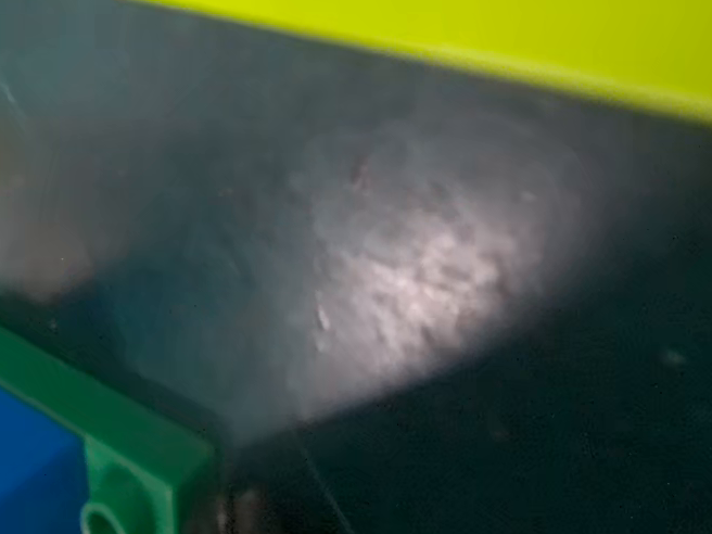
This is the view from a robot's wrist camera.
How far are the point at column 112, row 51 and the point at column 46, row 338 from each other? In centimetres, please. Format: JSON
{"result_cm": 4.8}
Camera-to-point at column 124, row 138 range? In centimetres, please. Format: JSON
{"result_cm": 9.1}
The point at column 681, row 498 closer than 20 centimetres to the lens? Format: JSON
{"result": true}
